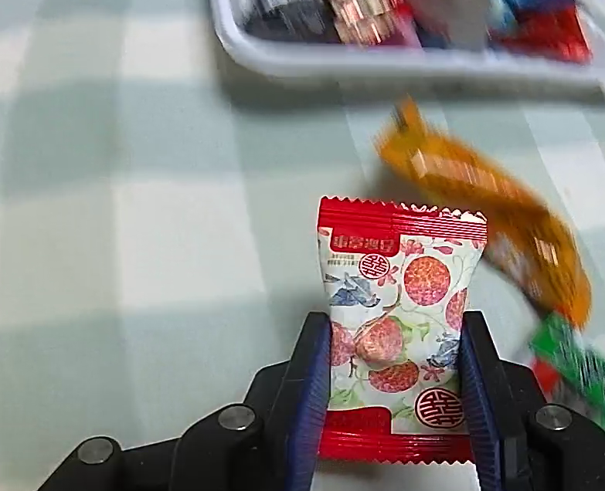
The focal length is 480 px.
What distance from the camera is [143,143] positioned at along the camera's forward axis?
21.0 centimetres

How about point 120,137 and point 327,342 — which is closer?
point 327,342

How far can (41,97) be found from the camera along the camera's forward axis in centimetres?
21.1

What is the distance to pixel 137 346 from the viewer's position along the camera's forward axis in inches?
6.65

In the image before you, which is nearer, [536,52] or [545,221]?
[545,221]

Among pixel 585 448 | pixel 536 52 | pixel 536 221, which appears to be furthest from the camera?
pixel 536 52

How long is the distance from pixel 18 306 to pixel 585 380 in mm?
233

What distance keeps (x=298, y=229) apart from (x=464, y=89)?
5.91 inches

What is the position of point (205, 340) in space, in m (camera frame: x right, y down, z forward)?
(-0.037, 0.036, 0.176)

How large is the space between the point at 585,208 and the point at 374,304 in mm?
200

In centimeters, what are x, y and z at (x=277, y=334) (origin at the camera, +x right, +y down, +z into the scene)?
(-1.0, 3.4, 18.2)

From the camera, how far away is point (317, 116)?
0.788 ft

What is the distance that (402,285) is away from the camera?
11.8 cm

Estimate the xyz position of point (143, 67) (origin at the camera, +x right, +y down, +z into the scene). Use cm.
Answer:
(-8.8, -9.1, 23.3)

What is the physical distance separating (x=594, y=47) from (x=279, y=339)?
337mm

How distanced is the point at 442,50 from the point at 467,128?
5.1 centimetres

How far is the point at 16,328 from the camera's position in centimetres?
16.1

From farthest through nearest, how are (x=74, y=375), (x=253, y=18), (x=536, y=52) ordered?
(x=536, y=52) → (x=253, y=18) → (x=74, y=375)

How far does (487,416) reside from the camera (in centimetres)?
7.7

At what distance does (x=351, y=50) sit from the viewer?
0.218 metres

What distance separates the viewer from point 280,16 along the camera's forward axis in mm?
242

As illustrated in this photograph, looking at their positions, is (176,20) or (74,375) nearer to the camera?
(74,375)

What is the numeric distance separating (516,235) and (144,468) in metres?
0.185
